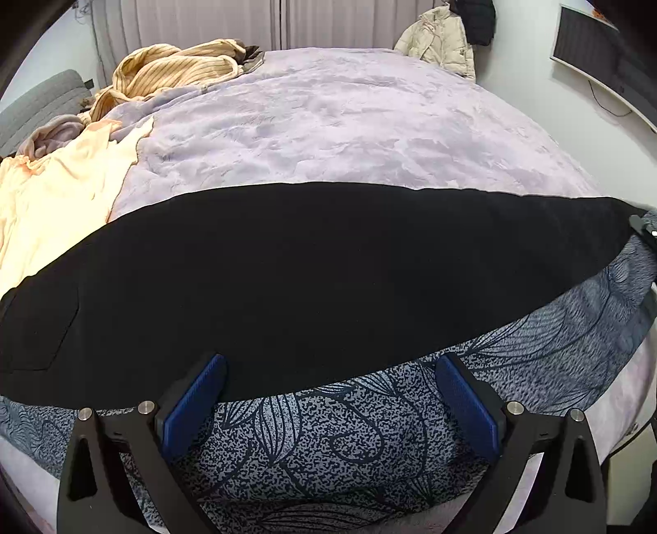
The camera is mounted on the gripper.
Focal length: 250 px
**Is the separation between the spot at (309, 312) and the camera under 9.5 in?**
yes

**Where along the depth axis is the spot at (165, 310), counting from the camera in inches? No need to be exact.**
5

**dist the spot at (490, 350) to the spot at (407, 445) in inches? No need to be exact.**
3

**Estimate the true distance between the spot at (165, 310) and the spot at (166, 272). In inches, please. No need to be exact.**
1

